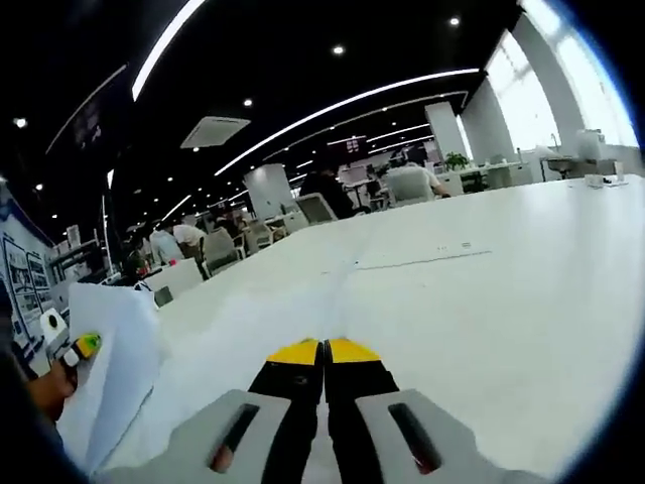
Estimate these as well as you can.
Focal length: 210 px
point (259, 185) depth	556 cm
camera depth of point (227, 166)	496 cm
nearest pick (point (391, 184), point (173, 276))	point (173, 276)
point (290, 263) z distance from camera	52 cm
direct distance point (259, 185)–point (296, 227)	262 cm
